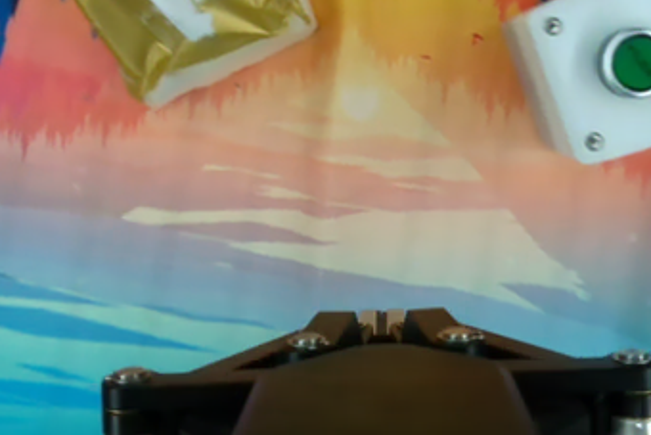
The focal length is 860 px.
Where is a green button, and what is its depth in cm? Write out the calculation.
Position in the image: (638, 64)
Endpoints: (635, 33), (635, 92)
Apparent size = 92 - 33 = 59 px
Physical size: about 2.5 cm
Depth = focal length * physical size / apparent size = 860 * 2.5 / 59 = 36.4 cm
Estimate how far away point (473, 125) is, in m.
0.439
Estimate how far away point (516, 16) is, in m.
0.397
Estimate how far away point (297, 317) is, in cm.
43.8
